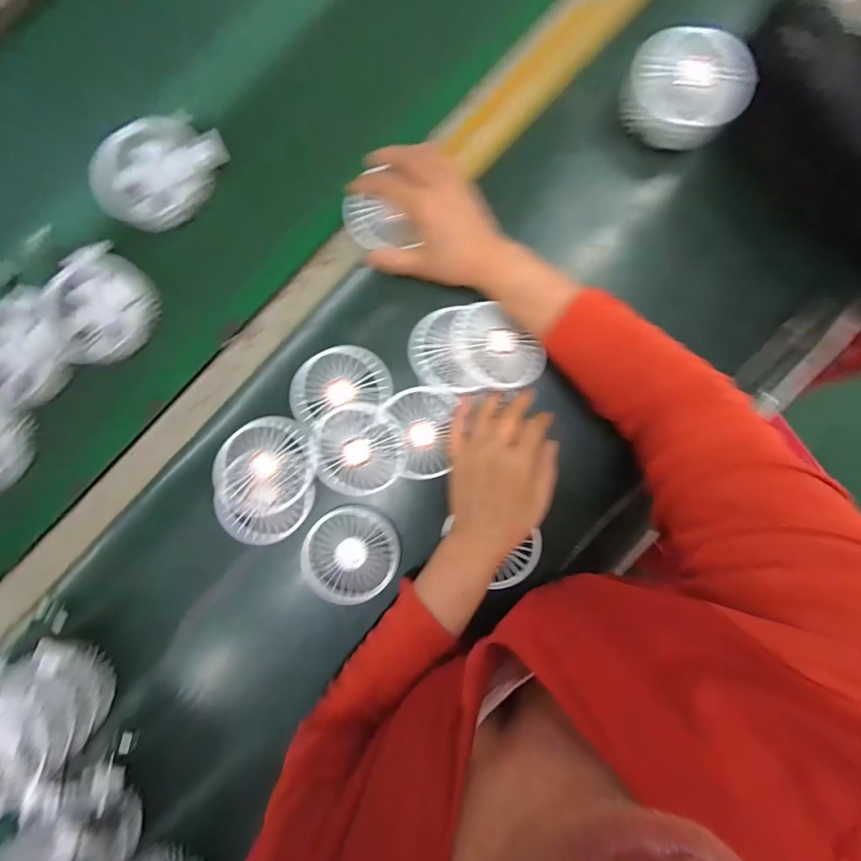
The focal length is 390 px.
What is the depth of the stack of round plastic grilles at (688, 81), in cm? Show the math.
Edges: (620, 88), (755, 88)
Real span ≈ 12.8 cm
Span in pixels = 755 - 620 = 135 px
Depth = focal length * real span / span in pixels = 390 * 12.8 / 135 = 37.0 cm
